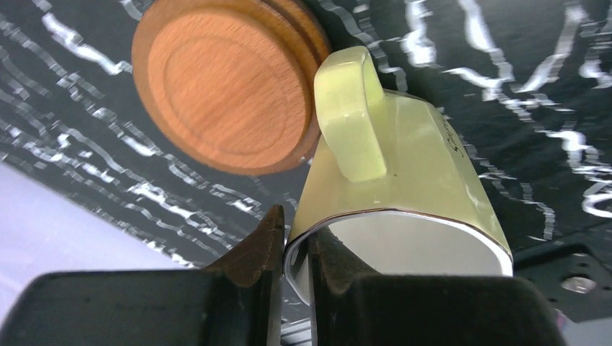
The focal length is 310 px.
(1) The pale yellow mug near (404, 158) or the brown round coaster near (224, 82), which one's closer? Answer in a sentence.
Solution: Of the brown round coaster near (224, 82) and the pale yellow mug near (404, 158), the lower depth value goes to the pale yellow mug.
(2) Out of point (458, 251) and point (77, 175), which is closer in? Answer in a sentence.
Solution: Between point (458, 251) and point (77, 175), the one that comes first in depth is point (458, 251).
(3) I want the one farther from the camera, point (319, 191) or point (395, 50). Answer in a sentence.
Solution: Of point (319, 191) and point (395, 50), the one farther from the camera is point (395, 50).
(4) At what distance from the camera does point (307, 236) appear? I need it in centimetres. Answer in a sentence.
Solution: Along the camera's viewing axis, point (307, 236) is 11.3 cm out.
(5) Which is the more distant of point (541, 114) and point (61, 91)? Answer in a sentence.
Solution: Comparing point (541, 114) with point (61, 91), the object at greater depth is point (61, 91).
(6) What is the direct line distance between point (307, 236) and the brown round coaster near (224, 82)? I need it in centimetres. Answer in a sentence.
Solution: The distance from point (307, 236) to the brown round coaster near (224, 82) is 8.8 cm.
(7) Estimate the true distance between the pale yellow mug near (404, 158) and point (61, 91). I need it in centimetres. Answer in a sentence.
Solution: The pale yellow mug near (404, 158) and point (61, 91) are 26.2 cm apart.
